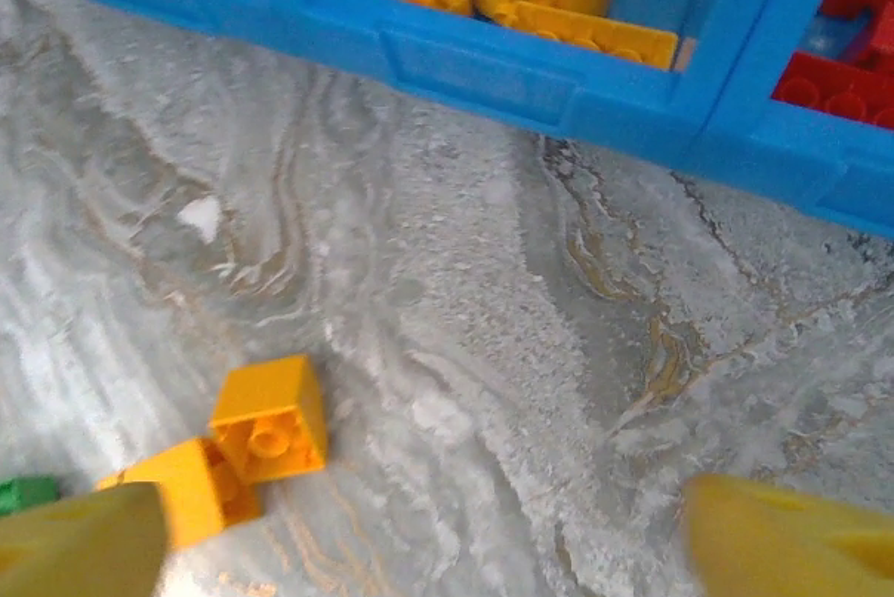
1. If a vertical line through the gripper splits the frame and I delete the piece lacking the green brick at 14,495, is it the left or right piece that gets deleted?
right
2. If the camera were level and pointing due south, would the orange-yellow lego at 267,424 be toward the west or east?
east
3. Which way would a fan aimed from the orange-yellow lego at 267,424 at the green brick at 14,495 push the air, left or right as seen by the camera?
left
